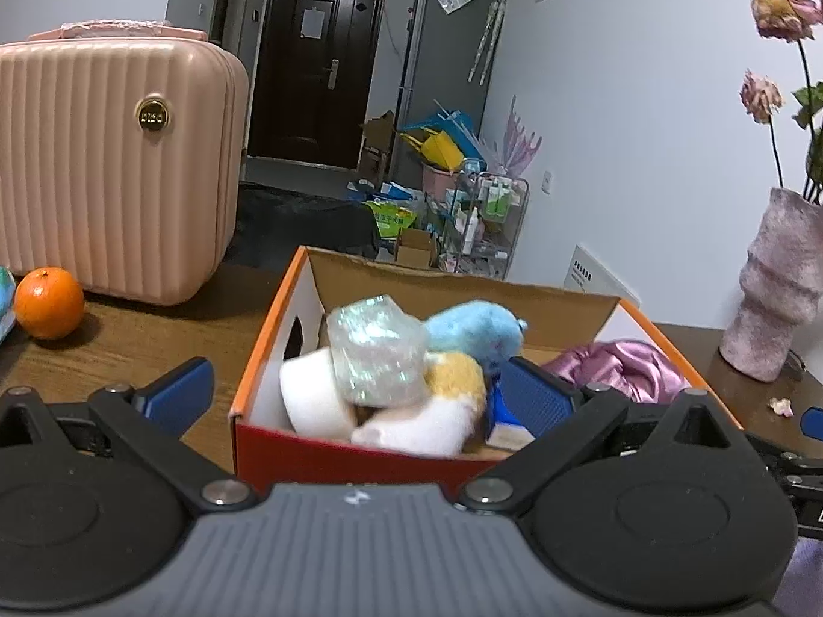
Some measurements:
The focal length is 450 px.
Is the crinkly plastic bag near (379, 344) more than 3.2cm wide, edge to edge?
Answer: Yes.
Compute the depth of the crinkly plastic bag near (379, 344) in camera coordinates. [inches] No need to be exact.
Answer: 9in.
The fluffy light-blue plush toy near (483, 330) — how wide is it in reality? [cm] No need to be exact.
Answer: 4cm.
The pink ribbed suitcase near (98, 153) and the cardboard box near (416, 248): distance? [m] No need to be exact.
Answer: 1.84m.
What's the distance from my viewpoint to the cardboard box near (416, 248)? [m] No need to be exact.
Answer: 2.09m.
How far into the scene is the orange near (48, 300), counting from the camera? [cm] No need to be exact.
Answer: 29cm.
